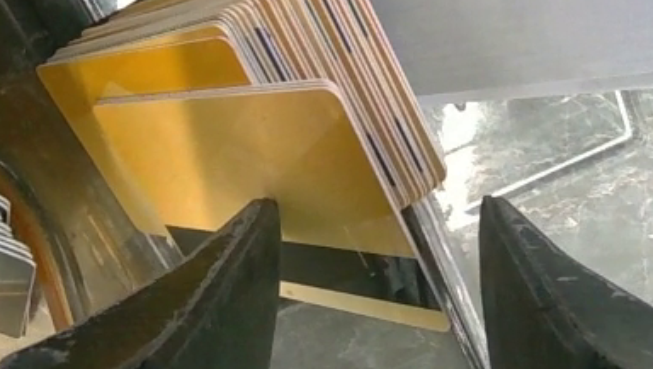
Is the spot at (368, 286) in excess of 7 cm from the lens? yes
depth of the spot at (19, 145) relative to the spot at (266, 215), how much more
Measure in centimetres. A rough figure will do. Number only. 3
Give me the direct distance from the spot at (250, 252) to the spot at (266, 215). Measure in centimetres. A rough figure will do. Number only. 2
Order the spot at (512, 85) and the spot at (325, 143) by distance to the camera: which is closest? spot at (325, 143)
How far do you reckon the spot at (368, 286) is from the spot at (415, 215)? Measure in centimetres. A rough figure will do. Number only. 2
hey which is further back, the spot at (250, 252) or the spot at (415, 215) spot at (415, 215)
